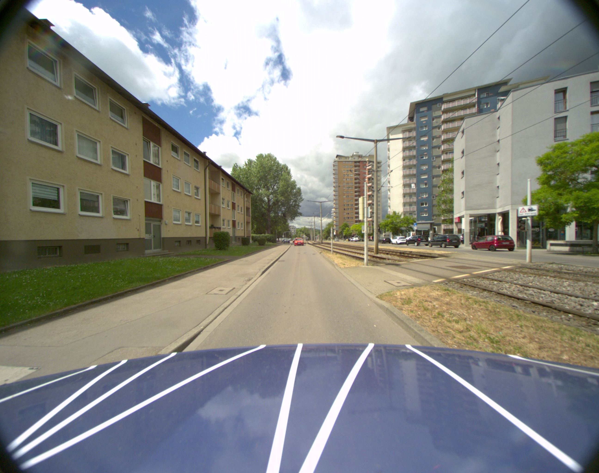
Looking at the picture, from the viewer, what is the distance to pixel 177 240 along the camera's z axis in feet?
58.2

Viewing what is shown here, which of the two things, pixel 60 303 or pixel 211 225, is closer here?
pixel 60 303

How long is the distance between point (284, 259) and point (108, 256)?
10.1 meters

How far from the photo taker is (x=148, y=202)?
14.6 meters

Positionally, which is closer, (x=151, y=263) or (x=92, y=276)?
(x=92, y=276)

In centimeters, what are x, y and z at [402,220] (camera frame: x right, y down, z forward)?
(2107, -369, 4357)

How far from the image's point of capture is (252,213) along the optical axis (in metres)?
48.2

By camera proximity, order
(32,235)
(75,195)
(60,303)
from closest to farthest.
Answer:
1. (60,303)
2. (32,235)
3. (75,195)

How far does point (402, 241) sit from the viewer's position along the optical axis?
3662 centimetres

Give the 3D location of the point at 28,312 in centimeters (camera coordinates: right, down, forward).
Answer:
(-538, 146, 415)

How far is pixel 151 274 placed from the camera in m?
8.15

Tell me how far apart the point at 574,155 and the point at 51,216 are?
2868 cm

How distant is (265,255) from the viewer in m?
17.5

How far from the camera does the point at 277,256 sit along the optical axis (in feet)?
55.1

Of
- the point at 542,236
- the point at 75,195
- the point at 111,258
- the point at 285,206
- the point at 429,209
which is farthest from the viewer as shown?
the point at 429,209

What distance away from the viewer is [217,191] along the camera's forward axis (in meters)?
25.4

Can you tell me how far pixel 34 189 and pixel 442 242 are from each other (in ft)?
107

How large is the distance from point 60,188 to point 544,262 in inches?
932

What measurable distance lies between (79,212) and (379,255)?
721 inches

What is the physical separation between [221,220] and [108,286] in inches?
833

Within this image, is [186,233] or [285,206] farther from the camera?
[285,206]

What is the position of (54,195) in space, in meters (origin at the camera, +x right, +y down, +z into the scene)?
(-10.67, -1.88, 9.13)

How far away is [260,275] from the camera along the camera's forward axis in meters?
8.86
